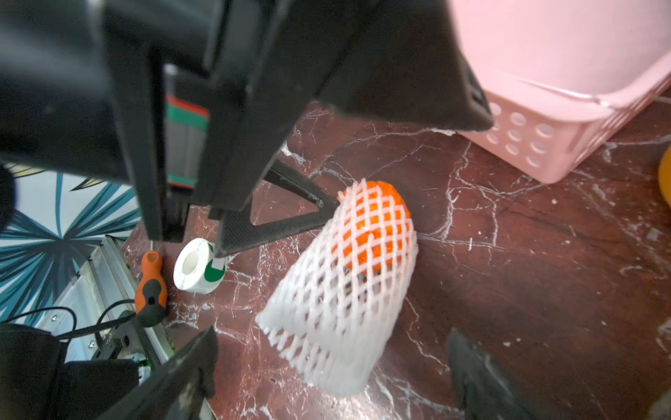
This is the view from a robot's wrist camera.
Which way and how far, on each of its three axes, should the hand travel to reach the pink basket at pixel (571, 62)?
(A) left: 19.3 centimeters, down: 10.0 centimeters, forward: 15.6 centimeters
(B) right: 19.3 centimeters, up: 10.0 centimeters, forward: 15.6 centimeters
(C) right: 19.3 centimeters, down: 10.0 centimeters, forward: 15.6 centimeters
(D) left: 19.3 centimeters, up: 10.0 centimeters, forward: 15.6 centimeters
(B)
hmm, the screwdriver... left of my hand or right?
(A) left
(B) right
(A)
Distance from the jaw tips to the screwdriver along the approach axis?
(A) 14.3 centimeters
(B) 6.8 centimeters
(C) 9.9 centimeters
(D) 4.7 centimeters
(A)
